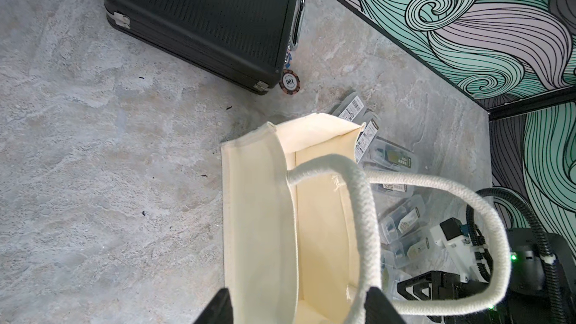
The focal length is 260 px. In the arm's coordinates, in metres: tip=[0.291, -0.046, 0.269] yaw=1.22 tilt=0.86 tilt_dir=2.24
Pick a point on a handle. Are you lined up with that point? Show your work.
Handle: at (366, 231)
Spot straight below the gripper: (186, 239)
Gap right in the picture ≈ 0.052 m
Gap up in the picture ≈ 0.018 m
Picture right, in the arm's axes = (cos(yaw), sin(yaw)) = (cos(1.22), sin(1.22)) = (0.344, 0.939)
Picture up, in the arm's axes = (-sin(yaw), cos(yaw)) = (-0.939, 0.344)
Move = gap right × picture right + gap up × picture up = 0.052 × (0.344, 0.939) + 0.018 × (-0.939, 0.344) = (0.001, 0.055) m
Target = tip + move = (0.291, -0.046) + (0.001, 0.055) = (0.292, 0.009) m
Length of the move = √(0.001² + 0.055²) = 0.055 m
Lined up (within 0.02 m)? 0.055 ≥ 0.02, so no
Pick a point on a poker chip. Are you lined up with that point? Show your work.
Poker chip: at (289, 82)
Spot straight below the gripper: (186, 239)
Gap right in the picture ≈ 0.141 m
Gap up in the picture ≈ 0.228 m
Picture right, in the arm's axes = (cos(yaw), sin(yaw)) = (cos(1.22), sin(1.22)) = (0.344, 0.939)
Picture up, in the arm's axes = (-sin(yaw), cos(yaw)) = (-0.939, 0.344)
Move = gap right × picture right + gap up × picture up = 0.141 × (0.344, 0.939) + 0.228 × (-0.939, 0.344) = (-0.166, 0.211) m
Target = tip + move = (0.291, -0.046) + (-0.166, 0.211) = (0.125, 0.165) m
Length of the move = √((-0.166)² + 0.211²) = 0.268 m
Lined up (within 0.02 m)? 0.268 ≥ 0.02, so no
